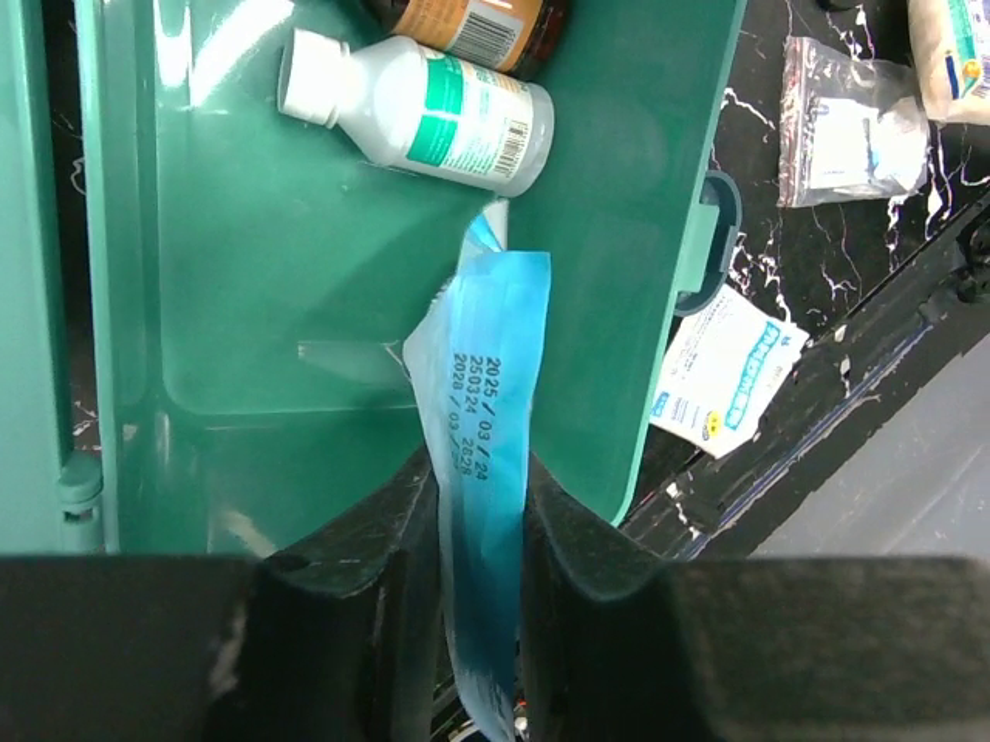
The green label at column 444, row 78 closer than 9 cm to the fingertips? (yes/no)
no
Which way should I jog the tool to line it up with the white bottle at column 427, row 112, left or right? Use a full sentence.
Compared with the jaws, the white bottle at column 427, row 112 is off to the left.
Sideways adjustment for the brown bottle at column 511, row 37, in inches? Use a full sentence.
Taken left-right from the claw, the brown bottle at column 511, row 37 is located 0.4 in to the right.
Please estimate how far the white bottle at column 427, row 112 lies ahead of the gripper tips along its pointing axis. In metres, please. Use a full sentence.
Moving straight along its axis, the tool tip reaches the level of the white bottle at column 427, row 112 after 0.127 m.
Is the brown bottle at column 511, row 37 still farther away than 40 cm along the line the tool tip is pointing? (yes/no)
no
